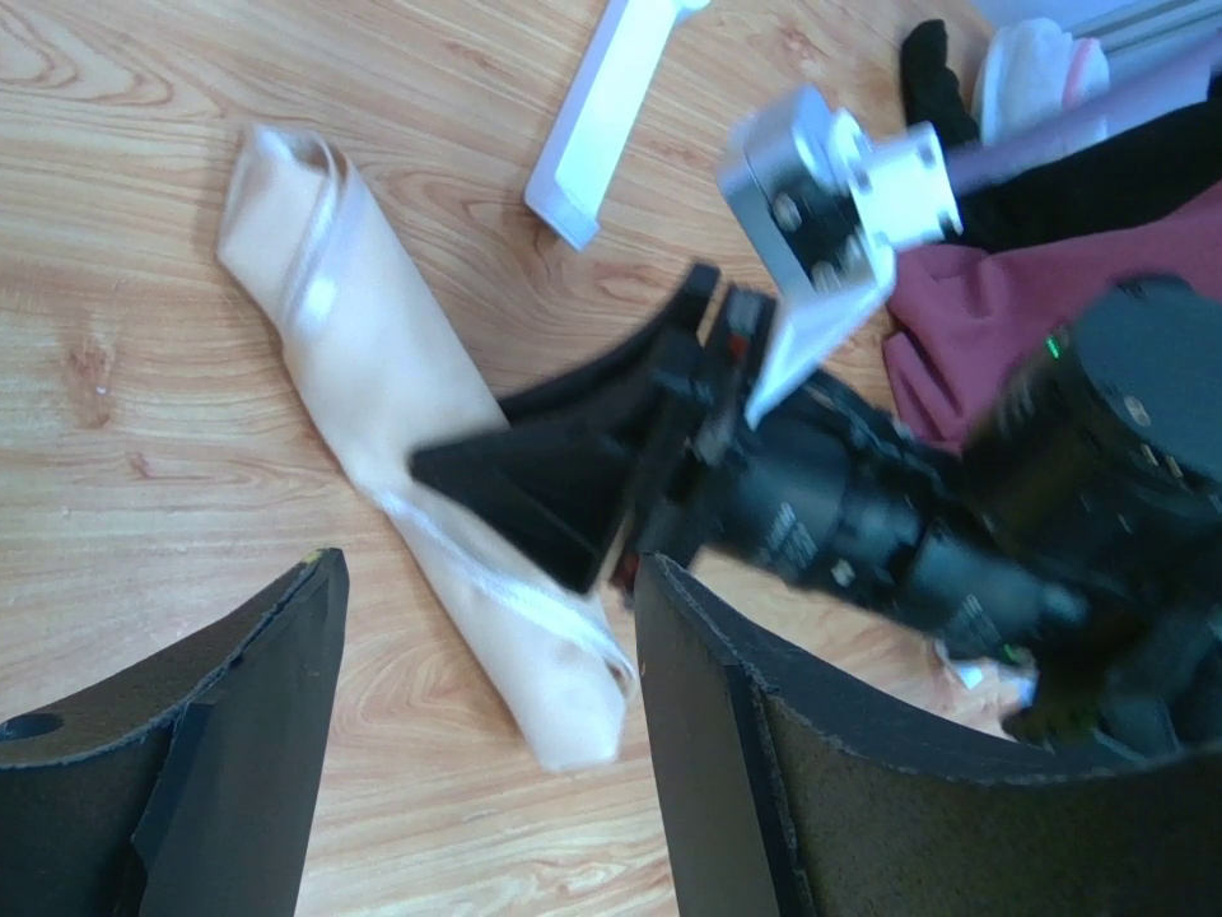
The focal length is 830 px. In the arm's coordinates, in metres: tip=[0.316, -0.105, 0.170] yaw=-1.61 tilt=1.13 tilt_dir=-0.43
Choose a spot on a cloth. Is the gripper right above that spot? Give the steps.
Cloth: at (309, 250)
Spot straight below the gripper: (189, 565)
Offset right in the image: about 0.021 m
Offset up in the image: about 0.102 m
Image right, in the arm's axes = (cos(yaw), sin(yaw)) = (cos(-1.61), sin(-1.61)) = (-0.039, -0.999)
Image up, in the arm's axes = (-sin(yaw), cos(yaw)) = (0.999, -0.039)
Move = offset right * image right + offset up * image up = 0.021 * (-0.039, -0.999) + 0.102 * (0.999, -0.039) = (0.101, -0.025) m
Target = tip + move = (0.316, -0.105) + (0.101, -0.025) = (0.417, -0.130) m
Length of the move = sqrt(0.101^2 + (-0.025)^2) = 0.104 m
Lined up (within 0.02 m)? 0.104 >= 0.02, so no
